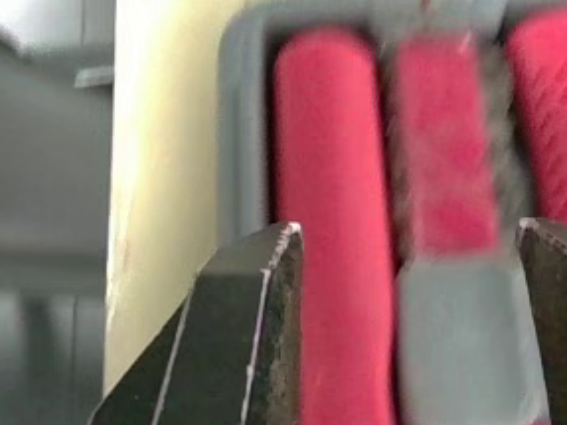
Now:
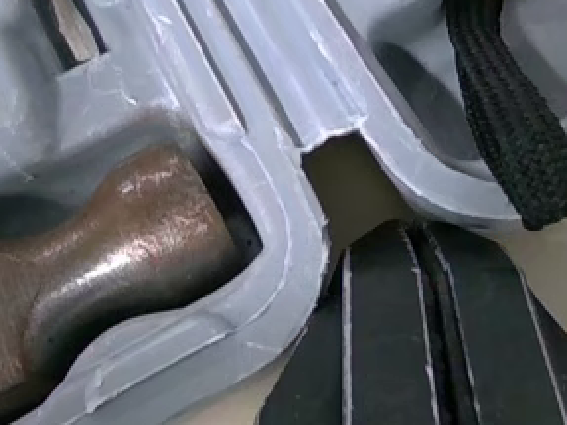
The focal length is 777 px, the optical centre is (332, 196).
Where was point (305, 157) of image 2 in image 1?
out of view
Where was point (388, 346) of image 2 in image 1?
on the gripper
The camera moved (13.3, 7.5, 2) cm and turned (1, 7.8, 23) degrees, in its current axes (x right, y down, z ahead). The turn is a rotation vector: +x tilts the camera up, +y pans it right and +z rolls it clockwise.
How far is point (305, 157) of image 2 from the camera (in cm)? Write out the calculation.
Same point in image 1: out of view, so can't triangulate
Depth by eye ≈ 8.6 cm
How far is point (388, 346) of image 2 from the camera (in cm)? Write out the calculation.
Same point in image 1: it moves with the camera, so can't triangulate
Depth by eye ≈ 7.2 cm
